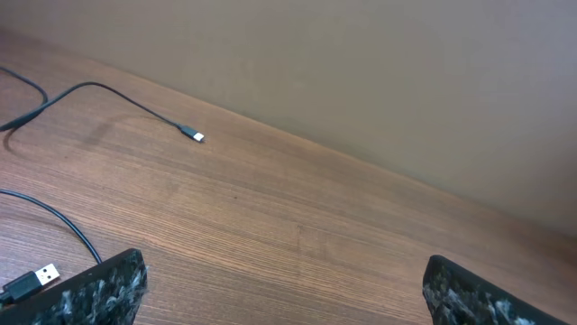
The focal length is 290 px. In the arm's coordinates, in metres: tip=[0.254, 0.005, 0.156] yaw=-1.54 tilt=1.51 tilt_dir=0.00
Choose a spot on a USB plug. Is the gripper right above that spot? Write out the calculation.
USB plug: pixel (24, 287)
Spot straight below the gripper: below the picture
Offset right in the picture ≈ -0.139 m
Offset up in the picture ≈ 0.070 m
Picture right, in the arm's axes = (cos(yaw), sin(yaw)) = (cos(-1.54), sin(-1.54)) = (0.031, -1.000)
Picture up, in the arm's axes = (-sin(yaw), cos(yaw)) = (1.000, 0.031)
Move = offset right · picture right + offset up · picture up = -0.139 · (0.031, -1.000) + 0.070 · (1.000, 0.031) = (0.066, 0.141) m
Target = tip + move = (0.254, 0.005) + (0.066, 0.141) = (0.320, 0.146) m
Distance to move = √(0.066² + 0.141²) = 0.156 m
Lined up (within 0.02 m)? 0.156 ≥ 0.02, so no
